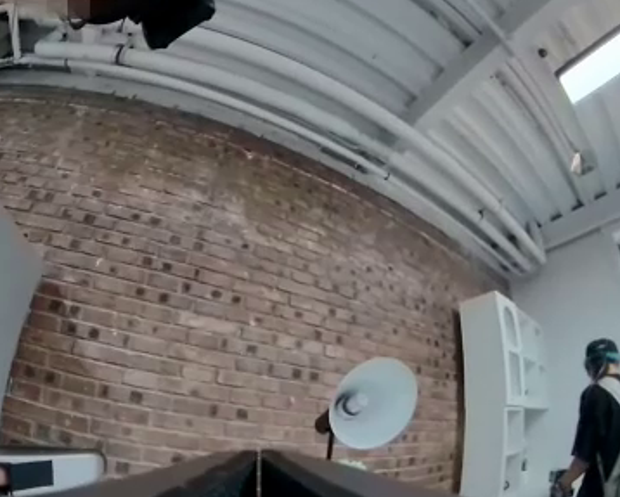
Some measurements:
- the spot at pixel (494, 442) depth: 103.5 centimetres
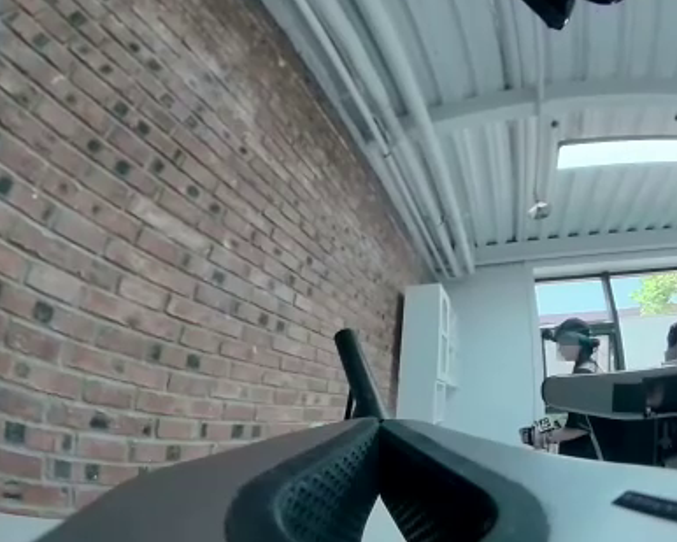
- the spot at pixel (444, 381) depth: 159.9 centimetres
